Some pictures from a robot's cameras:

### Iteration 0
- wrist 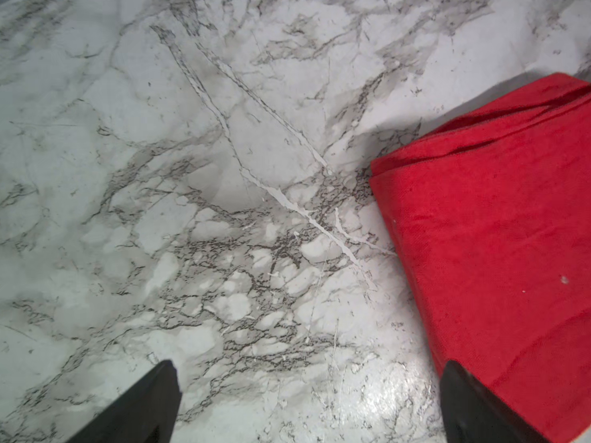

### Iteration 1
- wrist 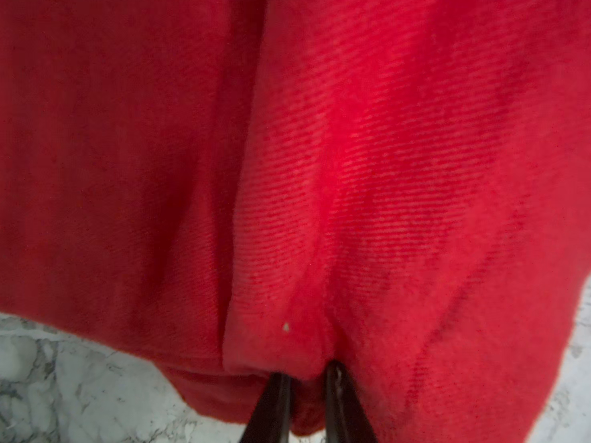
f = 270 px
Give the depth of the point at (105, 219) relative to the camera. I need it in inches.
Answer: ~3.7 in
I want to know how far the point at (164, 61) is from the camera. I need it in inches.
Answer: ~3.0 in
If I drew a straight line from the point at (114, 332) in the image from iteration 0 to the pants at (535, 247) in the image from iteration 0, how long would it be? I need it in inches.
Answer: ~14.2 in
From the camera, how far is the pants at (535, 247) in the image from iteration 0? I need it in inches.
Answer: ~8.5 in
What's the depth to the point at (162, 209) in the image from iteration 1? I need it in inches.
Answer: ~3.6 in
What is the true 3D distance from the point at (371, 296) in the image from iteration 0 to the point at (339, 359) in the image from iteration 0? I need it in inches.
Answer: ~2.2 in
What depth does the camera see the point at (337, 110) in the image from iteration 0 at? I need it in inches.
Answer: ~9.4 in
